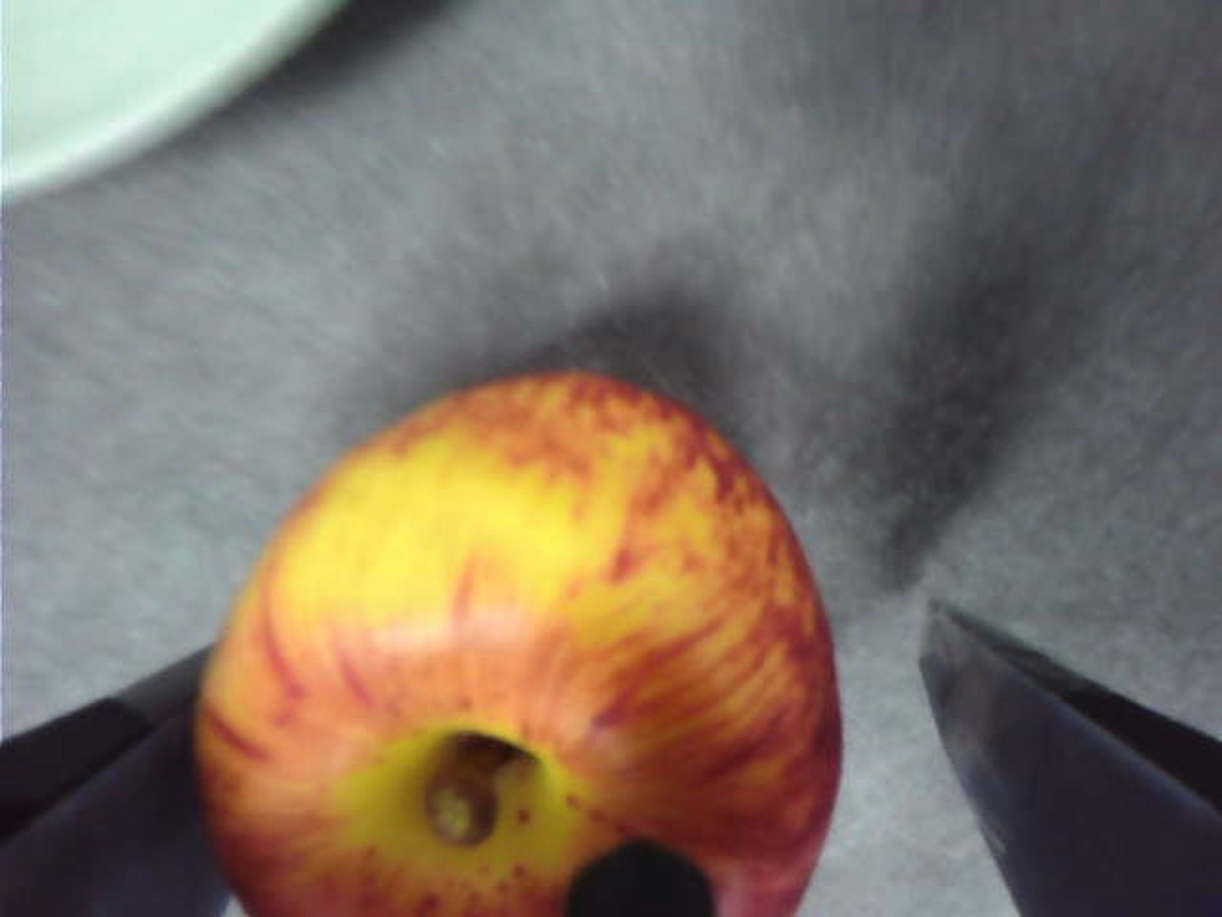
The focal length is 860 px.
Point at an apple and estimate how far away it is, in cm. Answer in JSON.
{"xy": [516, 633], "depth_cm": 7.4}
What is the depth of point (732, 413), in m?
0.135
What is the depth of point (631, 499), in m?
0.079
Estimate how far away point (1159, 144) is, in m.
0.123
